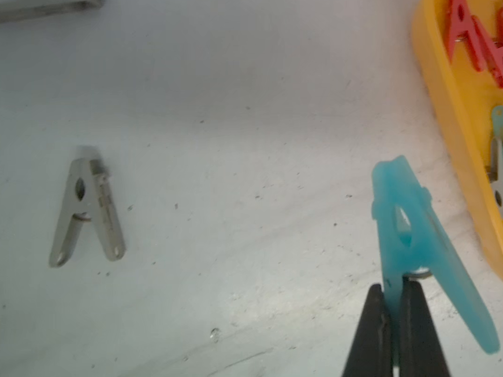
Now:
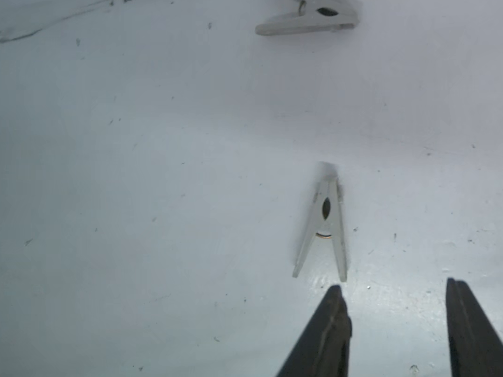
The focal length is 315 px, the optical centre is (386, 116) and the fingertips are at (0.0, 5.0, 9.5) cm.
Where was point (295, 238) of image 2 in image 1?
[55, 226]
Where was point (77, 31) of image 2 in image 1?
out of view
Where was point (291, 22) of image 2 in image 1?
[11, 4]
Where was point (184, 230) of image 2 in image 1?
out of view
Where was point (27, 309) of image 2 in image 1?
out of view
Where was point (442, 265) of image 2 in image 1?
[231, 225]
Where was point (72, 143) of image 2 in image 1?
out of view
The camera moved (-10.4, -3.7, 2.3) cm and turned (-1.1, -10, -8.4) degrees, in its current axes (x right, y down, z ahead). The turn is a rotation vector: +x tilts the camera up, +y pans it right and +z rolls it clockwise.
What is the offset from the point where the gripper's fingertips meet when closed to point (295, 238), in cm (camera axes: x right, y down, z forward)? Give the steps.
Match in image 1: (55, 226)
Lens distortion: small
Without the rotation = (55, 226) rotated by (1.1, 10, 8.4) degrees = (145, 165)
Shift in x = 145 − 295 = -150 px
Pixels from centre = 145 − 386 = -241 px
Depth = (focal length × move right − pixels from centre × move ahead) / shift = (315 × (-10.4) − (-241) × 2.3) / (-150) = (-3276 − (-554.3)) / (-150) = -2721.7 / (-150) = 18.1 cm
Right of the camera ≈ -5.3 cm
Down from the camera ≈ 6.6 cm
Offset = (right, down, depth) − fingertips = (-5.3, 6.6, 18.1) − (0.0, 5.0, 9.5) = (-5.3, 1.6, 8.6) cm
Between the fingers? no
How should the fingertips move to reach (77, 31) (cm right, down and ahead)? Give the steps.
Match in image 1: out of view, so can't triangulate
Estimated depth ≈ 17.5 cm
Right of the camera ≈ -17.3 cm
Down from the camera ≈ -4.4 cm
Offset = (right, down, depth) − fingertips = (-17.3, -4.4, 17.5) − (0.0, 5.0, 9.5) = (-17.3, -9.4, 8.0) cm
Between the fingers? no
